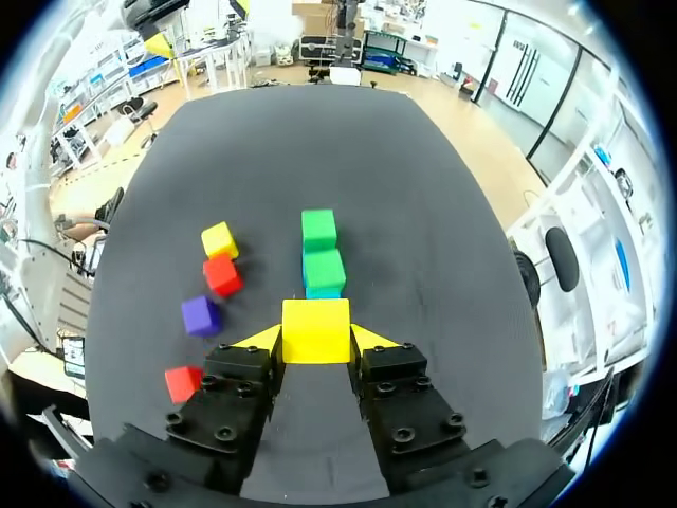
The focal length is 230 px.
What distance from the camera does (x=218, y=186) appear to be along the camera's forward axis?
11.63 inches

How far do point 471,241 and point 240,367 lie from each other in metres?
0.331

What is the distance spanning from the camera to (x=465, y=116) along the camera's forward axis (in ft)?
7.426

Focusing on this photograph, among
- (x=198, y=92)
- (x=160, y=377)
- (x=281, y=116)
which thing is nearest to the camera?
(x=160, y=377)

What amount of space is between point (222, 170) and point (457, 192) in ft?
1.282

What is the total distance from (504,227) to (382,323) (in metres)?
1.737

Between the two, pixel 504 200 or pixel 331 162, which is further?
pixel 504 200

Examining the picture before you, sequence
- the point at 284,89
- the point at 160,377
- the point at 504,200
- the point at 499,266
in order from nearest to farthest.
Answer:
the point at 160,377 < the point at 499,266 < the point at 284,89 < the point at 504,200

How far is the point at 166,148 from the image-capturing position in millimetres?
343

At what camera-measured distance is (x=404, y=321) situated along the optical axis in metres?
0.222

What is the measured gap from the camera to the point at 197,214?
0.885 feet

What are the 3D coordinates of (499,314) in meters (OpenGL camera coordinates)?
(0.241, -0.094, -0.226)

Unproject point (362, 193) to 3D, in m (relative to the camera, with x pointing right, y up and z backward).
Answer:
(0.054, 0.075, -0.305)

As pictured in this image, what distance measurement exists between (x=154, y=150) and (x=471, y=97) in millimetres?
4669

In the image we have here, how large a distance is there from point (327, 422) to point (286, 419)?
3.9 centimetres

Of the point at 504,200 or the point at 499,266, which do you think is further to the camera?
the point at 504,200

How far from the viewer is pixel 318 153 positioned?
1.124ft

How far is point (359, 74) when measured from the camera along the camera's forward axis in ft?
5.808

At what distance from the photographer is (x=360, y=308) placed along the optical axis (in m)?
0.226

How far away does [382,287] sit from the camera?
24.0 cm

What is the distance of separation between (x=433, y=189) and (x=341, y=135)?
0.619ft

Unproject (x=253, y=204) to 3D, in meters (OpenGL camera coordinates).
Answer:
(-0.093, 0.055, -0.282)

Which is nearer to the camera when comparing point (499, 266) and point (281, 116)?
point (499, 266)
